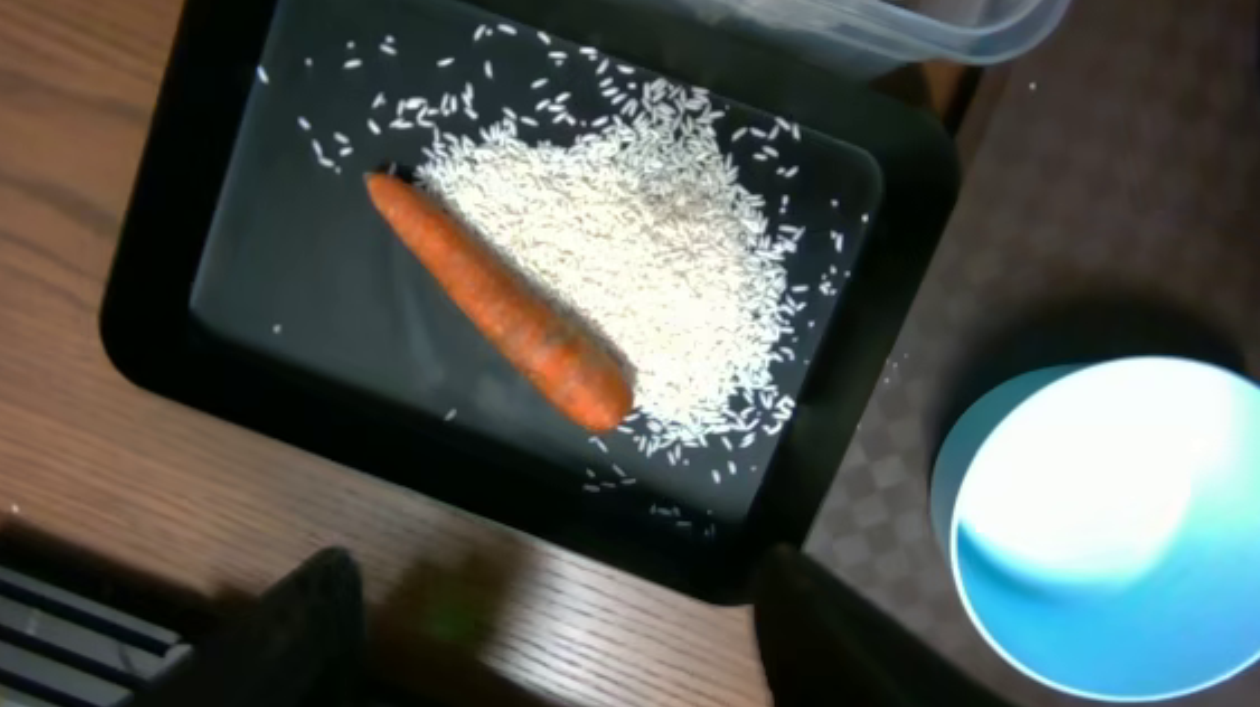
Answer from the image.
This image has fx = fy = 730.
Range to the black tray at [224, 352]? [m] Around 0.303 m.
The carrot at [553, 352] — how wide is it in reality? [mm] Around 24 mm.
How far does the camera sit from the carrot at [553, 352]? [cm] Around 26.7 cm.
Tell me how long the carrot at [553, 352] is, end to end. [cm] Around 12.8 cm.
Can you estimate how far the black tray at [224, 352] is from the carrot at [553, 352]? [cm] Around 14.2 cm.
